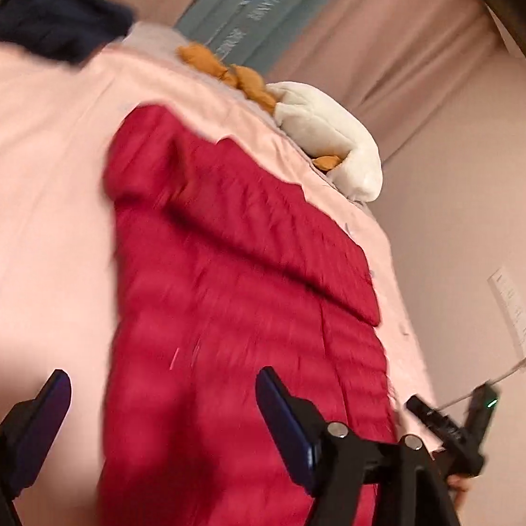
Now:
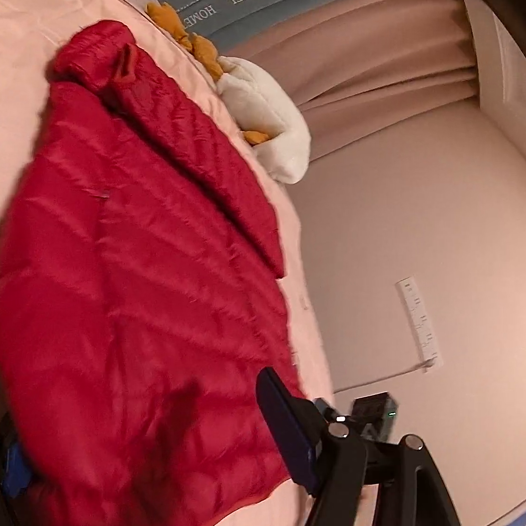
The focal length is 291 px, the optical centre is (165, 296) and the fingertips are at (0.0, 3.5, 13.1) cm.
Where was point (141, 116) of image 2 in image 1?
[214, 229]
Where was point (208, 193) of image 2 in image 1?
[295, 279]
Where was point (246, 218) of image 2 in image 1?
[335, 289]
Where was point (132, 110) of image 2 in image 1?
[203, 225]
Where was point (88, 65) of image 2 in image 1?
[143, 180]
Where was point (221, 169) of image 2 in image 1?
[303, 250]
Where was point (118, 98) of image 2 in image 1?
[184, 216]
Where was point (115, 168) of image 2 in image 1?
[201, 311]
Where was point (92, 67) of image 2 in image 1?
[147, 180]
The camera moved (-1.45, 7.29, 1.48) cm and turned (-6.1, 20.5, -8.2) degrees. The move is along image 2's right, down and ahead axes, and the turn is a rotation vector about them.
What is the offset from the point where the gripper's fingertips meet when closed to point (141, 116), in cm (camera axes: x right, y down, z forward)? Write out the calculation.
Match in image 1: (214, 229)
Lens distortion: too large to triangulate
Depth ≈ 21.5 cm
Right of the camera ≈ -2.1 cm
Down from the camera ≈ -15.4 cm
From the fingertips = (right, down, depth) - fingertips = (-2.1, -15.4, 21.5) - (0.0, 3.5, 13.1) = (-2.1, -18.9, 8.4) cm
If I closed now, would that point be between the fingertips? no
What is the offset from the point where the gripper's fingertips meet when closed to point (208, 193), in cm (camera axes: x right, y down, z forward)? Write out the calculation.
Match in image 1: (295, 279)
Lens distortion: too large to triangulate
Depth ≈ 29.3 cm
Right of the camera ≈ 4.6 cm
Down from the camera ≈ -10.9 cm
From the fingertips = (right, down, depth) - fingertips = (4.6, -10.9, 29.3) - (0.0, 3.5, 13.1) = (4.6, -14.4, 16.2) cm
If I closed now, would that point be between the fingertips? no
